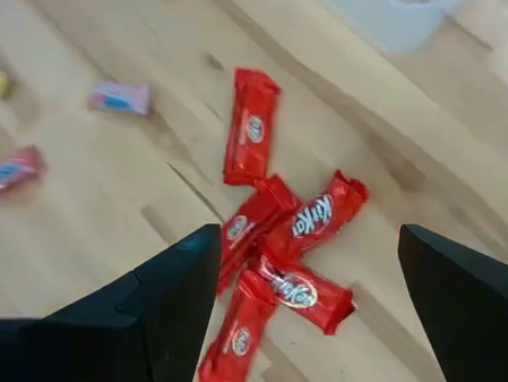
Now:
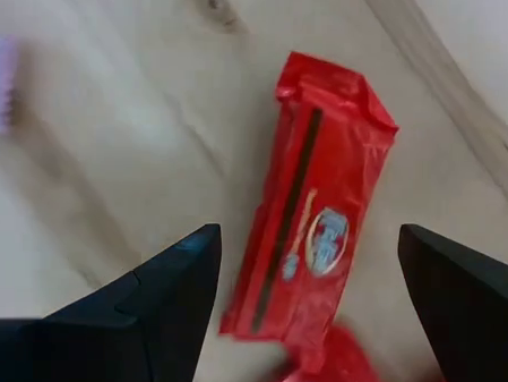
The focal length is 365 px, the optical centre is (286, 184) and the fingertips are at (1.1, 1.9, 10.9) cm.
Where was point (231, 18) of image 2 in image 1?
[219, 64]
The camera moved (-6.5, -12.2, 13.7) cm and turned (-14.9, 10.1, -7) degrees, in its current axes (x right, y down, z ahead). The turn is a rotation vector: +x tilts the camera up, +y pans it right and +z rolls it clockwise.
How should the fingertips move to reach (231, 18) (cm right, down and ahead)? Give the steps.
In image 1: (219, 64)
Lens distortion: small
With the camera's turn undone = (219, 64) rotated by (14.9, -10.1, 7) degrees = (160, -77)
Shift in y = -77 - 18 = -95 px
Pixels from centre = -77 - 184 = -261 px
Depth = (focal length * move down - pixels from centre * move ahead) / shift = (365 * (-12.2) - (-261) * 13.7) / (-95) = (-4453 - (-3575.7)) / (-95) = -877.3 / (-95) = 9.2 cm
Right of the camera = (x - centre x) * depth / focal length = (231 - 286) * 9.2 / 365 = -1.4 cm
Down from the camera = (y - centre y) * depth / focal length = (18 - 184) * 9.2 / 365 = -4.2 cm
From the fingertips = (right, down, depth) - fingertips = (-1.4, -4.2, 9.2) - (1.1, 1.9, 10.9) = (-2.5, -6.1, -1.7) cm
Between the fingers? no
